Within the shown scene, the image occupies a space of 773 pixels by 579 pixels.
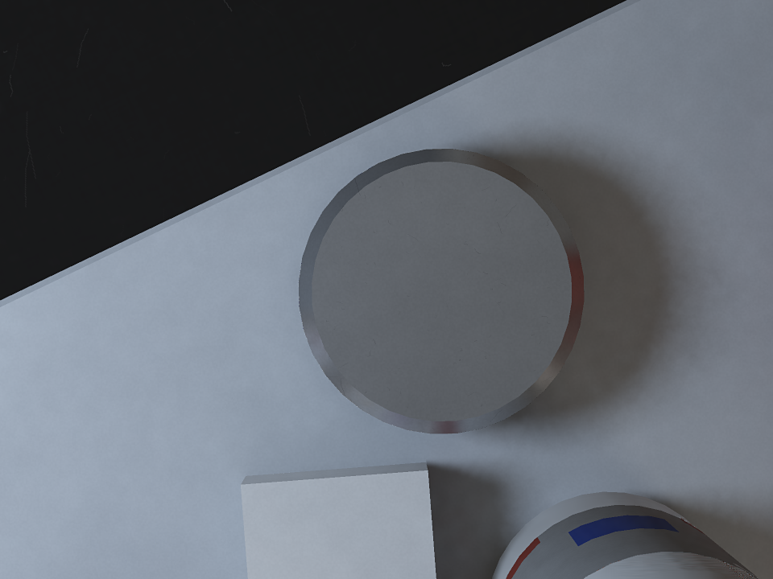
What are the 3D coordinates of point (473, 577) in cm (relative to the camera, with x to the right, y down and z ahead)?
(2.7, 9.0, 72.1)

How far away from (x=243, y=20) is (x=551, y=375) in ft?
3.24

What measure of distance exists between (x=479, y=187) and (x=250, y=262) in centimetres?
8.1

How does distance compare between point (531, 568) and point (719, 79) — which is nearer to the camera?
point (531, 568)

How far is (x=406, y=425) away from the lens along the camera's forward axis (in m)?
0.69

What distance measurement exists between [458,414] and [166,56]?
991mm

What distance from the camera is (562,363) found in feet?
2.26

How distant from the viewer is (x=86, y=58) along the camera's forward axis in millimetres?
1639

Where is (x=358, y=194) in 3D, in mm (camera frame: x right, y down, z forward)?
(-8, -28, 685)

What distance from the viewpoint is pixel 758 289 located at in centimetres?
72.1

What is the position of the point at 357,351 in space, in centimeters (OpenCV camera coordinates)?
(-0.9, 1.8, 68.5)

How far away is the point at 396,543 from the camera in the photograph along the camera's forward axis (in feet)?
2.27

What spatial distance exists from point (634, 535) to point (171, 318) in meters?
0.18

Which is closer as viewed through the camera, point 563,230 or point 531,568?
point 531,568

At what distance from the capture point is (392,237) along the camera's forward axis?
2.247 ft

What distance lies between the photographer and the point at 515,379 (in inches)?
26.99

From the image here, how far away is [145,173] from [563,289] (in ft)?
3.23

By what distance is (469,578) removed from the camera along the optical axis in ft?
2.37

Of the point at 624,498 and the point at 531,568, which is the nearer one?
the point at 531,568

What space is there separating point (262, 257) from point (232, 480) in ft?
0.23

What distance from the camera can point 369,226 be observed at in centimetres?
68.5
